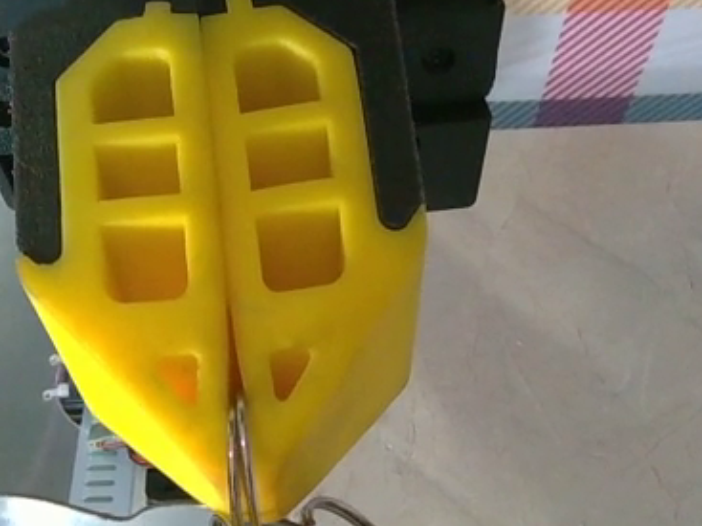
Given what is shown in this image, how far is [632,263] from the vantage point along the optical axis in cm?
60.0

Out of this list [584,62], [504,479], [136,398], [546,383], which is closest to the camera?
[136,398]

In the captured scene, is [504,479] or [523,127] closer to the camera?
[504,479]

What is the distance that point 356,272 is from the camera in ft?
0.291

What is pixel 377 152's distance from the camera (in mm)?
95

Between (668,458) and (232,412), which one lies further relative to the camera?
(668,458)

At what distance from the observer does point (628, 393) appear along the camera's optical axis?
51.7 cm

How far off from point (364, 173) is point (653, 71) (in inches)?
28.92

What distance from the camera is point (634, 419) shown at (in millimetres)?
503

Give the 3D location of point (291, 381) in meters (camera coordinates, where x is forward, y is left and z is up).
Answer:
(0.087, 0.007, -0.014)

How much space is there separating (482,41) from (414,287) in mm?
66

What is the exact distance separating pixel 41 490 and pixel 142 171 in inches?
16.39

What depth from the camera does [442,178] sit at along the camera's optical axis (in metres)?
0.156

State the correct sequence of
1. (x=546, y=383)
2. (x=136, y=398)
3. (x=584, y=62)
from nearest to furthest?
(x=136, y=398)
(x=546, y=383)
(x=584, y=62)

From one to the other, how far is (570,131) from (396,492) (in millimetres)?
396

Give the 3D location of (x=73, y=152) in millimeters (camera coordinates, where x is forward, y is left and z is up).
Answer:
(91, 34, 14)

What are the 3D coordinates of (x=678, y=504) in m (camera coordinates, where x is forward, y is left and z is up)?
(0.463, -0.196, -0.146)

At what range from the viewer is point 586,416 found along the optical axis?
0.503 m

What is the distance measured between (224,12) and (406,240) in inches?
1.60

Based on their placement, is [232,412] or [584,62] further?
[584,62]

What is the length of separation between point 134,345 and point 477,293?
0.503 m

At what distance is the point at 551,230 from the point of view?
621 millimetres

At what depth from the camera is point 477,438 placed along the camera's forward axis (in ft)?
1.599
